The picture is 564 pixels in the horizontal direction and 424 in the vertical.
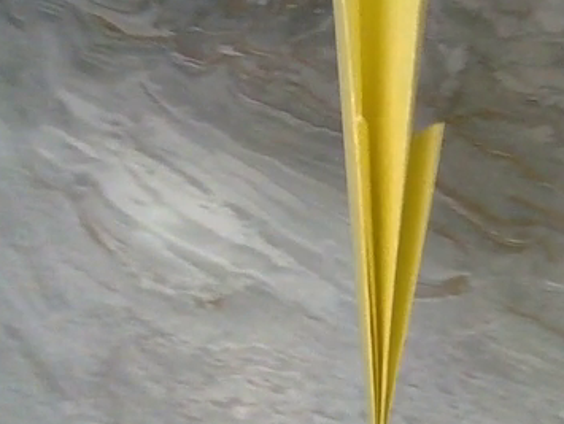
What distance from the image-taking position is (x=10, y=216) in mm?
278

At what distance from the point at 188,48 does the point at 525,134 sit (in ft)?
0.428

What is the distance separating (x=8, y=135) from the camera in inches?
11.23

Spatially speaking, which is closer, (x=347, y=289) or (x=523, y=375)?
(x=523, y=375)

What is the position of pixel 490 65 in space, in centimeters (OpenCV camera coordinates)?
(6.4, -4.5, 18.7)

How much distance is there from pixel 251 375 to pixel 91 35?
15.4cm

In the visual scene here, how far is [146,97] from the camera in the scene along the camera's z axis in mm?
251

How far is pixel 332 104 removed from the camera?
21.2cm

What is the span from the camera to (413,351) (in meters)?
0.185

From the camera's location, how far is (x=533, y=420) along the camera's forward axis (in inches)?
6.48

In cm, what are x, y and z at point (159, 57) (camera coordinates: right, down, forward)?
(-4.5, -5.8, 25.1)

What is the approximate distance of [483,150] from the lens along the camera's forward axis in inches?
7.25

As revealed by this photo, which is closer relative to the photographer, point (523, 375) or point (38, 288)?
point (523, 375)

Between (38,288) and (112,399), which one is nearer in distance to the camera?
(112,399)

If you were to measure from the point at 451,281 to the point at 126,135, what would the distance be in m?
0.140

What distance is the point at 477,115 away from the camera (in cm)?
18.7

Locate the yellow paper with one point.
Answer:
[382,127]

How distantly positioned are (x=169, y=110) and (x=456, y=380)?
145 millimetres
